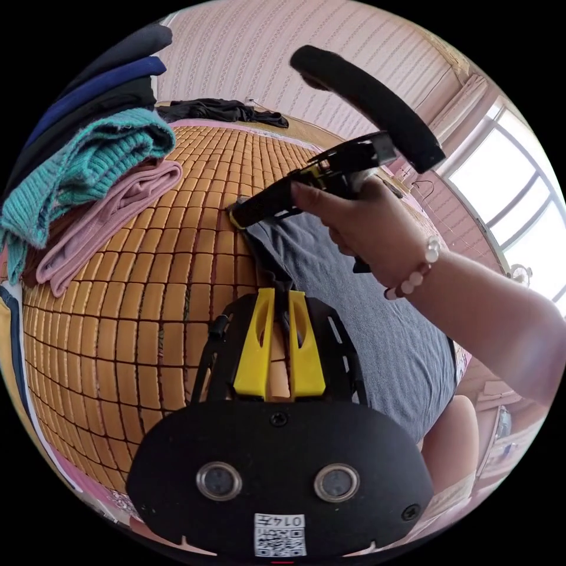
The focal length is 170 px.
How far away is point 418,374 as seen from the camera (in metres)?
0.20

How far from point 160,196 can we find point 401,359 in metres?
0.42

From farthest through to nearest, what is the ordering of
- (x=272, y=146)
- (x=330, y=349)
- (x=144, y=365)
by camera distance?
(x=272, y=146) > (x=144, y=365) > (x=330, y=349)

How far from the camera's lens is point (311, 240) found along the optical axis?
0.23 m

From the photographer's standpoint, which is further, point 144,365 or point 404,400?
point 404,400

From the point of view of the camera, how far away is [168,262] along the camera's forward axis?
14.6cm

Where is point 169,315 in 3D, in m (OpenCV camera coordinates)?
(-0.103, 0.024, 0.125)

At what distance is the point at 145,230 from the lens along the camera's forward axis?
0.15m

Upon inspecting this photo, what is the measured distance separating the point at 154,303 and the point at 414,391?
1.191ft

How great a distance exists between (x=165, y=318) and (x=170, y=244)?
84 millimetres

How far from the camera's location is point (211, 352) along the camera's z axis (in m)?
0.07

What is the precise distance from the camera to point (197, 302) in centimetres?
14.0

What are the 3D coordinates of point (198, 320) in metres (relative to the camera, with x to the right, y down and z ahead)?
(-0.076, 0.028, 0.134)

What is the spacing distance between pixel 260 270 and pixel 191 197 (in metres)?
0.15

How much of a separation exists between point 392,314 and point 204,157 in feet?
1.48

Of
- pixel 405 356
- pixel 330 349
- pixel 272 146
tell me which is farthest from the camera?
pixel 272 146

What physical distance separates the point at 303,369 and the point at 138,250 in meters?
0.20

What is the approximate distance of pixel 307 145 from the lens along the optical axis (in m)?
0.51

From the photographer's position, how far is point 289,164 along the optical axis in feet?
1.15

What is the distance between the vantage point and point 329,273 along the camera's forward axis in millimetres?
218

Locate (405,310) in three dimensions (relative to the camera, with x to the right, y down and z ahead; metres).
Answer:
(0.219, 0.040, 0.255)

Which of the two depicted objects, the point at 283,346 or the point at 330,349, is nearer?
the point at 330,349

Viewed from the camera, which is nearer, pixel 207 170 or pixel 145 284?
pixel 145 284
